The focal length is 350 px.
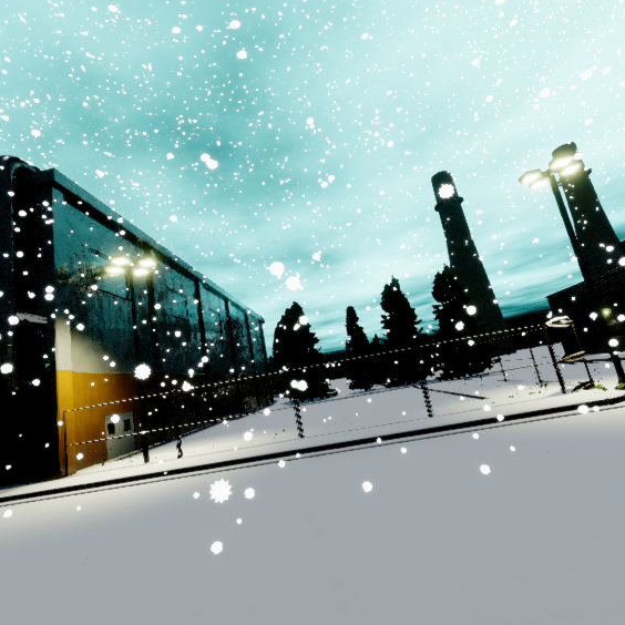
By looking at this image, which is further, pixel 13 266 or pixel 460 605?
pixel 13 266

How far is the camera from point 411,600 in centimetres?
405

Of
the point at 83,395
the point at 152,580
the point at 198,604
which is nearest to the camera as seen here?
the point at 198,604

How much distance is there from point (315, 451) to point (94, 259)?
18.8 metres

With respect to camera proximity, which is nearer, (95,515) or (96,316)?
(95,515)

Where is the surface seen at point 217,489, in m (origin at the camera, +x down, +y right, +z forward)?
(1.20, -0.65, 2.38)

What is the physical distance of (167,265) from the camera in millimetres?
32295

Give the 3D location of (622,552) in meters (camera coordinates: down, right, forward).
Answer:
(2.83, 3.63, 4.33)

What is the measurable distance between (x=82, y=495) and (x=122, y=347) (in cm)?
1213

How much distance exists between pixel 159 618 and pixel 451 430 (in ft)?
35.1

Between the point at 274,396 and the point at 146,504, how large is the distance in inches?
2422

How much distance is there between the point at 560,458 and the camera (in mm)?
8065

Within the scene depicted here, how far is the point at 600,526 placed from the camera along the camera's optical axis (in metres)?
4.97

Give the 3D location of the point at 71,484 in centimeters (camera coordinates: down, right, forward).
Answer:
(677, -949, 1361)

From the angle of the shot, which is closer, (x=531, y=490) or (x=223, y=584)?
(x=223, y=584)

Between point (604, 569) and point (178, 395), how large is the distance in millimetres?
29943

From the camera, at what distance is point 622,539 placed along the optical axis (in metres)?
4.61

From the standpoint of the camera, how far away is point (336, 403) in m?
34.1

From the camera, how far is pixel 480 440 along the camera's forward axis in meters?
10.9

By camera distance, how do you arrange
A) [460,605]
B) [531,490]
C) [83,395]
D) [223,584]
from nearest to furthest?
[460,605], [223,584], [531,490], [83,395]

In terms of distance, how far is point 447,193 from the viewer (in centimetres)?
339

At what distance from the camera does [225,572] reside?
537cm

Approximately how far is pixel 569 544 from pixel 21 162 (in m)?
26.1
